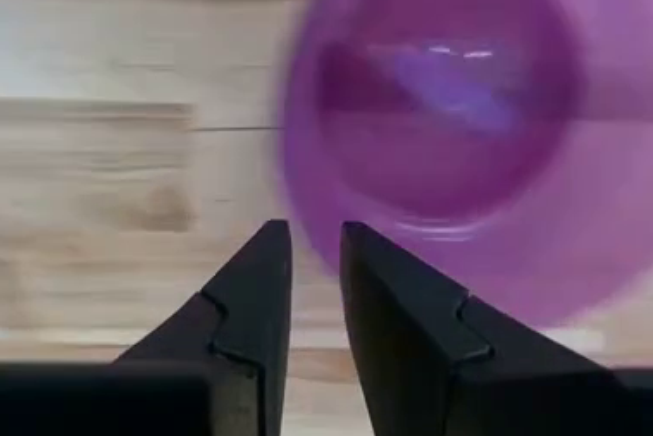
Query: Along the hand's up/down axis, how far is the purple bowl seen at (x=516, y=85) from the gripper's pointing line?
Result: Up 13 mm
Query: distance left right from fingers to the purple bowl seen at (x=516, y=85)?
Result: Right 74 mm
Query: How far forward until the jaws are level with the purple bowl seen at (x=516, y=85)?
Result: 85 mm
